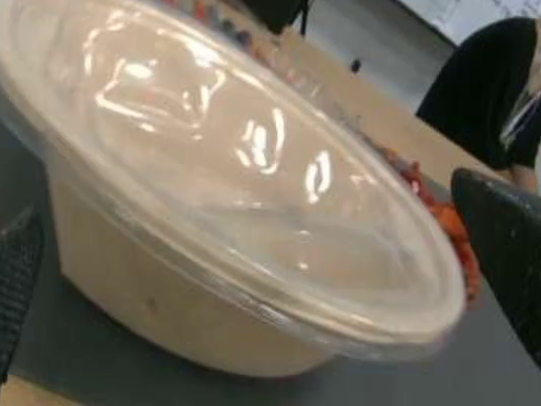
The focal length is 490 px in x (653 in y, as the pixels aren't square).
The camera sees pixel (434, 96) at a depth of 2.0 m.
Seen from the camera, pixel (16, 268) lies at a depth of 0.1 m.
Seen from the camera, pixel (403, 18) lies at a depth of 2.9 m.
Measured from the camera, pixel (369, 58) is 3.0 m away.
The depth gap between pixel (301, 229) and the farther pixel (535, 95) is 1.7 m.
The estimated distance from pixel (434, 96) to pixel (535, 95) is 0.3 m.
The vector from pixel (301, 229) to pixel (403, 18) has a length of 2.8 m.
